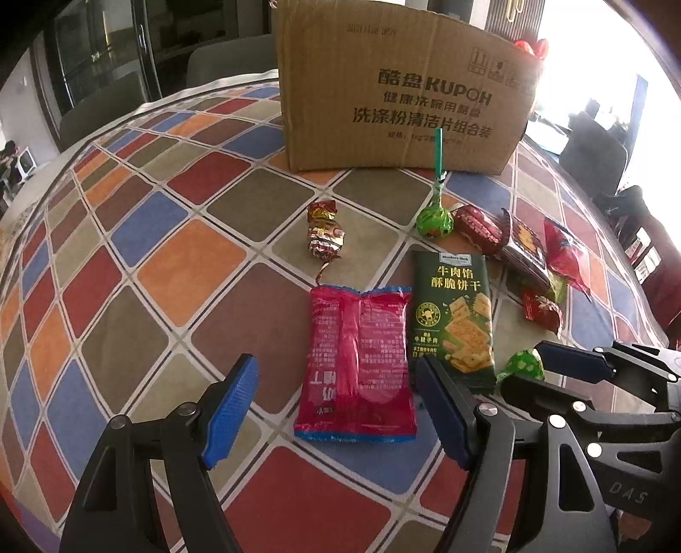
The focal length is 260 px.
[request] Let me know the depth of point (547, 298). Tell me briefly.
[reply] It's 0.141 m away.
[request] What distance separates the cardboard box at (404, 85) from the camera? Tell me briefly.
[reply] Looks like 0.141 m.
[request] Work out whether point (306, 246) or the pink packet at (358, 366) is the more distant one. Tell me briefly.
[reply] Point (306, 246).
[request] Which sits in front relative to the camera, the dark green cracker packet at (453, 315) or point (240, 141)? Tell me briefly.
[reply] The dark green cracker packet at (453, 315) is closest.
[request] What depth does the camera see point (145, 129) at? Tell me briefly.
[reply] The depth is 0.300 m.
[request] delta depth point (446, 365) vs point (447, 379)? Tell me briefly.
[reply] 0.029 m behind.
